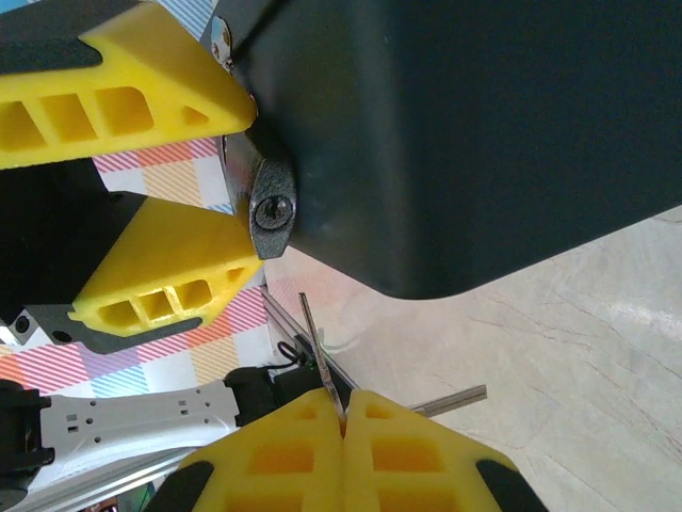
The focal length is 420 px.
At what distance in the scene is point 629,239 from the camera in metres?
0.16

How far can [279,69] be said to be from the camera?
86 millimetres

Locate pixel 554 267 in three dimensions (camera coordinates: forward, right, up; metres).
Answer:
(0.195, 0.102, -0.005)

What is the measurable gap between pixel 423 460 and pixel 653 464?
168 millimetres

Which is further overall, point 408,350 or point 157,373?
point 157,373

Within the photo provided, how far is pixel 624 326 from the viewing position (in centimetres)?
17.1

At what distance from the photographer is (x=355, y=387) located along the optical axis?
19.10 inches

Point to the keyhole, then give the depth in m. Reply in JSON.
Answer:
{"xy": [275, 209], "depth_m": 0.105}

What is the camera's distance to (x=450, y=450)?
6.6 cm

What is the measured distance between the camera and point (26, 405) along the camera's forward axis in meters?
0.35

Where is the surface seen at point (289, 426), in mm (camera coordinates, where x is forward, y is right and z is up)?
(75, -8, -30)

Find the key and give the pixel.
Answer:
(318, 357)

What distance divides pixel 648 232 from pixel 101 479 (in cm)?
90.5

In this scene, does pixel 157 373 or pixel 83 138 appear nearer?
pixel 83 138

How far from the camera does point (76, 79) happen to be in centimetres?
8.6

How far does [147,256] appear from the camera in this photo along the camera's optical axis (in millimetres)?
137

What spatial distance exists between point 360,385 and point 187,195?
0.48m

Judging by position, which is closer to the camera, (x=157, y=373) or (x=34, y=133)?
(x=34, y=133)

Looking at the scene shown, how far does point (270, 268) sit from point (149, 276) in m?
0.60
